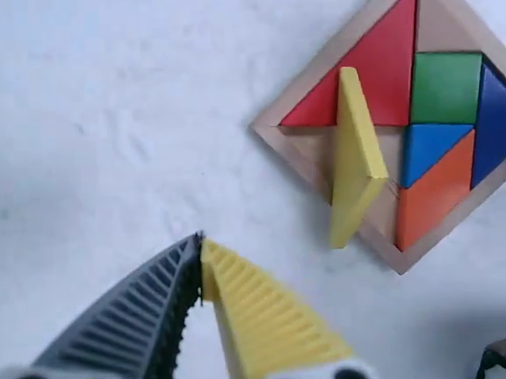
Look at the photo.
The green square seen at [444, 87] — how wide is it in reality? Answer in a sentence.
A gripper closing on the green square seen at [444, 87] needs an opening of about 3.4 centimeters.
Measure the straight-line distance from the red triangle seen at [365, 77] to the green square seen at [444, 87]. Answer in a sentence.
Between the red triangle seen at [365, 77] and the green square seen at [444, 87], the distance is 4.0 centimeters.
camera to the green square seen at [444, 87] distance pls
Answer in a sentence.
The green square seen at [444, 87] sits 20.3 centimeters from the camera.
